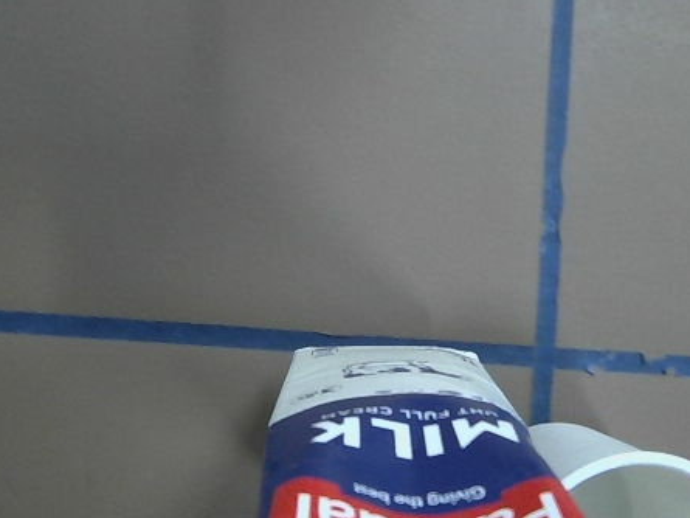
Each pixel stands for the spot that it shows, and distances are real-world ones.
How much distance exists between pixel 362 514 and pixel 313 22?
9.49 inches

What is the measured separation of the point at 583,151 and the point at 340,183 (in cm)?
11.4

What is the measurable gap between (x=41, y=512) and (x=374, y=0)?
10.60 inches

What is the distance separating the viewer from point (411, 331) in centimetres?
32.4

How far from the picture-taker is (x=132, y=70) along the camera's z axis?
1.061 feet

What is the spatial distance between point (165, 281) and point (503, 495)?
0.205 m

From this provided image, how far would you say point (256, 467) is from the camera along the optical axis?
316mm

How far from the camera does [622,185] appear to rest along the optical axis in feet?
1.094

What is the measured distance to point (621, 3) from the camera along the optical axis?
338 mm

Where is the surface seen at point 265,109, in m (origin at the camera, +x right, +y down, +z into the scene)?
(-0.035, -0.067, 0.326)

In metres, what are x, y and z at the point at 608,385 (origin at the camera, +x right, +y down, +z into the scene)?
(0.122, 0.058, 0.328)

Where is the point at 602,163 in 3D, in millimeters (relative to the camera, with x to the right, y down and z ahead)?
(119, -44, 333)

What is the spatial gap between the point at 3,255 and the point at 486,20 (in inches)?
9.39

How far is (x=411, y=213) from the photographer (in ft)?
1.072

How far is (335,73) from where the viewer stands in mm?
328

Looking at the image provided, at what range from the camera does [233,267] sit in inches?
12.64

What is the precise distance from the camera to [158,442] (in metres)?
0.315

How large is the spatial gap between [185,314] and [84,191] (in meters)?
0.069
